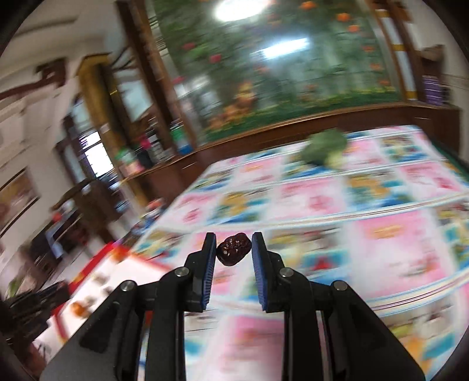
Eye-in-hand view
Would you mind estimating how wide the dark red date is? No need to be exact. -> about 2 centimeters
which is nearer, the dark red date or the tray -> the dark red date
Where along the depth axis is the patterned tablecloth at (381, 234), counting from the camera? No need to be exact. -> about 17 centimeters
